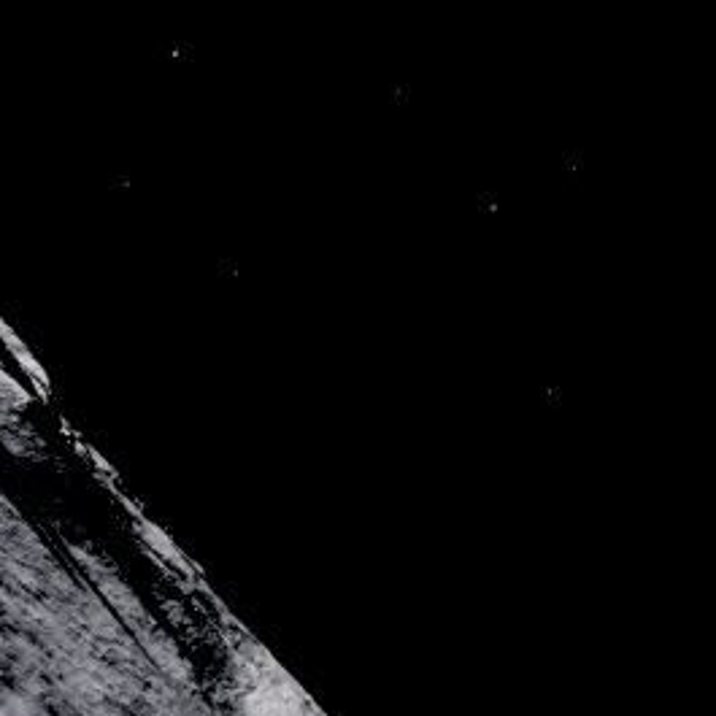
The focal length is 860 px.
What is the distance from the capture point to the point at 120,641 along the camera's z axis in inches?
1815

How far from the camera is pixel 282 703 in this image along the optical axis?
72.3m

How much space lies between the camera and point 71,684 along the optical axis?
29.6 meters

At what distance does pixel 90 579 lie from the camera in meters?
53.5

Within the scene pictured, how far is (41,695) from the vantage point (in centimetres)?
2323

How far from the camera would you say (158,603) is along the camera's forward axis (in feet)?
217

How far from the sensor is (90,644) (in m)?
38.7

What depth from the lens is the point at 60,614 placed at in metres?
37.6

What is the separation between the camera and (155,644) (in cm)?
5668
